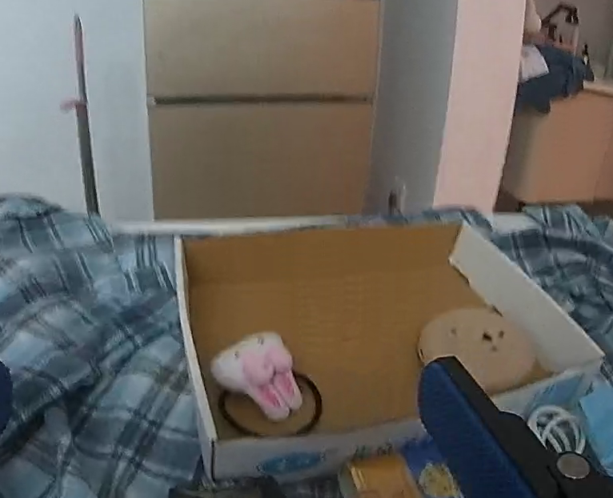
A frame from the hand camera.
Give the depth of the surface at x=406, y=463 relative to the camera. (Unit: inches) Number only.

8.5

Is it the case that the surface at x=173, y=305 is closer to the camera than the surface at x=599, y=76?

yes

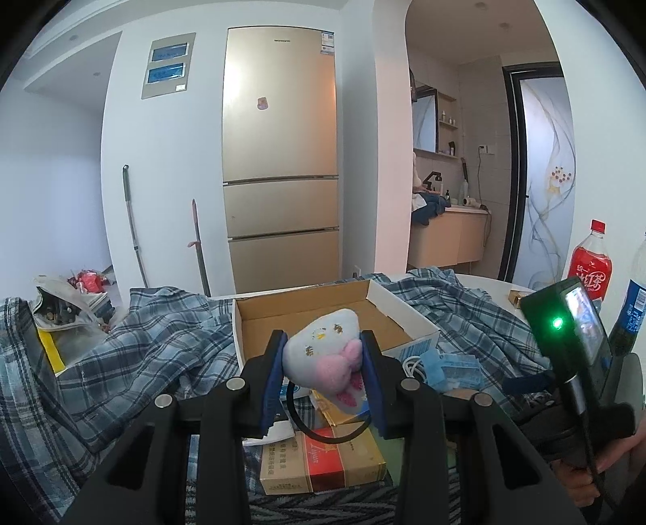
Give the depth of the surface at x=342, y=265 relative to the camera. (Unit: inches) Number only.

73.2

Is it the case that the surface at x=164, y=99 is closer to the camera than the surface at x=499, y=134?

yes

